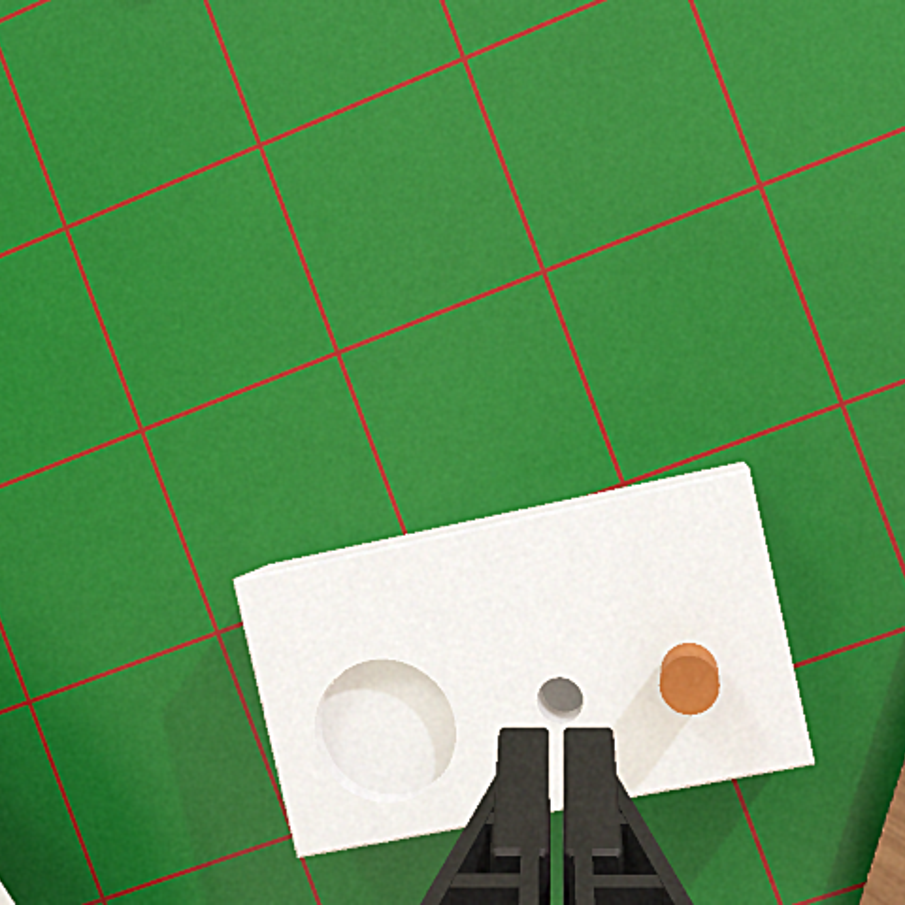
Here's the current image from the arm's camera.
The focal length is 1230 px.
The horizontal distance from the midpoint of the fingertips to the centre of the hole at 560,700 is 4mm.
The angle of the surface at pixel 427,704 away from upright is 90°.
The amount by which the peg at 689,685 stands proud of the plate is 8mm.
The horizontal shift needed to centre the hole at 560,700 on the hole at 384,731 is 25mm.
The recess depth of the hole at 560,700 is 6mm.
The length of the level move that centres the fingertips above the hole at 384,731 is 28mm.
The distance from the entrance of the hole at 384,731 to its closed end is 3mm.
